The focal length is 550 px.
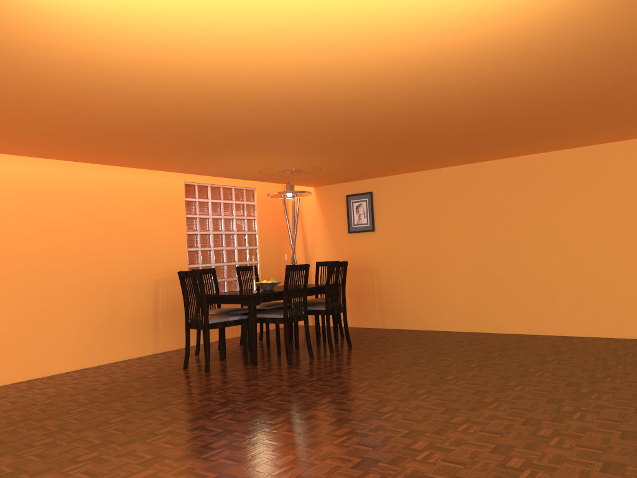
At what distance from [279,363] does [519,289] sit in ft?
8.07

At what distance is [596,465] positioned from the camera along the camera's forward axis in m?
2.12

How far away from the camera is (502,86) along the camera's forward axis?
9.73 ft

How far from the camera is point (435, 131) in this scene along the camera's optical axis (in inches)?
157

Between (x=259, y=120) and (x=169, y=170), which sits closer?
(x=259, y=120)

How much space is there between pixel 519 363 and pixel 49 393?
11.0ft

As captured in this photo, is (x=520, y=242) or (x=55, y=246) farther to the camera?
(x=520, y=242)

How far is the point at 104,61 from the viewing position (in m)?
2.29

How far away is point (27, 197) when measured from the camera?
14.7ft

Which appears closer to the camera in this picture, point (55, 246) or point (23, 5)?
point (23, 5)

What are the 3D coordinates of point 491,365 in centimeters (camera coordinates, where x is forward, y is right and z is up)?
(400, 125, -92)

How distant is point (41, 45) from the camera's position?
209 cm

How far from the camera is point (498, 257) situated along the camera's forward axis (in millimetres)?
5460

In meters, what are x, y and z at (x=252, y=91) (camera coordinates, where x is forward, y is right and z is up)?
(2.81, -0.34, 0.75)

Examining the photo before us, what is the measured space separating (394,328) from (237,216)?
219 cm

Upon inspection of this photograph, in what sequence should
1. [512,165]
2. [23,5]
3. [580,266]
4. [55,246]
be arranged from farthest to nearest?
[512,165] > [580,266] > [55,246] > [23,5]

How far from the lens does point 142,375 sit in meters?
4.33

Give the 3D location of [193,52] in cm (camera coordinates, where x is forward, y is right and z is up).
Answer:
(224, -51, 76)

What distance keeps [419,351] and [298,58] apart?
3.07 metres

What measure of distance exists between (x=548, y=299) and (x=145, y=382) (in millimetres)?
3639

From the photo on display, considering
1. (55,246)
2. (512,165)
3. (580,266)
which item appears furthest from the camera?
(512,165)

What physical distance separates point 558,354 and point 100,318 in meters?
3.86

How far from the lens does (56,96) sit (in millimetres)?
2706
